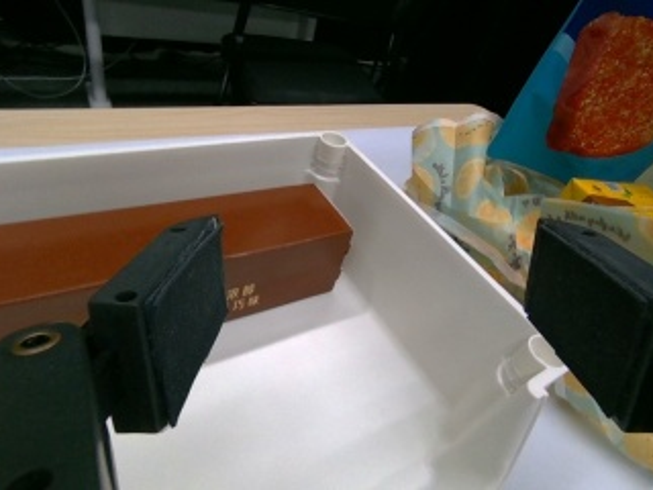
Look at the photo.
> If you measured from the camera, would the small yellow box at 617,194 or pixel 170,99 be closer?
The small yellow box at 617,194 is in front.
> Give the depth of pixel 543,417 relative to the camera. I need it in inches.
Close to 10.0 in.
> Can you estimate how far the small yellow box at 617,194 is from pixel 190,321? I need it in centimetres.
It comes to 25.7 cm.
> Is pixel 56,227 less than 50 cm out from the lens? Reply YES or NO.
YES
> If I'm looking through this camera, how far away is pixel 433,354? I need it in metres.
About 0.244 m.
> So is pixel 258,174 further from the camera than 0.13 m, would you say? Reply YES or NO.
YES
